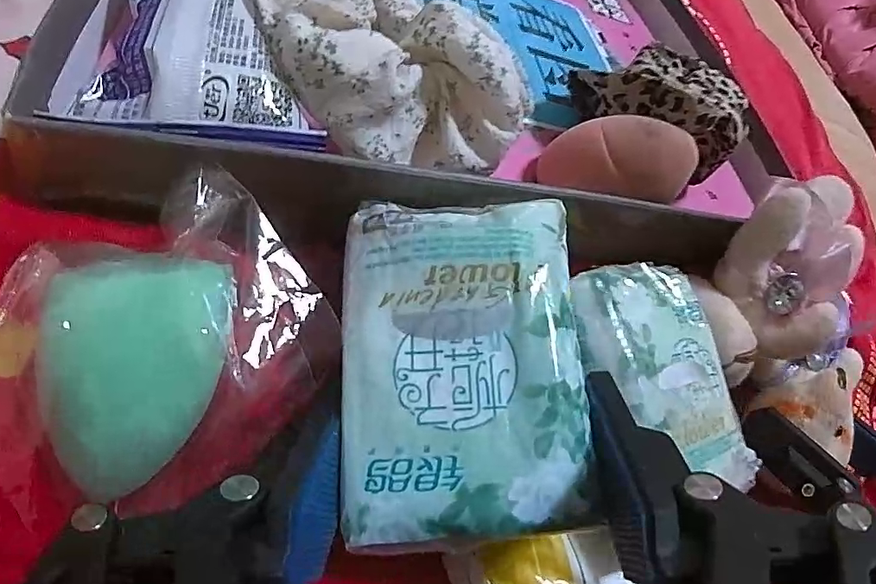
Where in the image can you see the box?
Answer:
(x=325, y=175)
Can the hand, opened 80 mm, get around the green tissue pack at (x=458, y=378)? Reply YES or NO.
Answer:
YES.
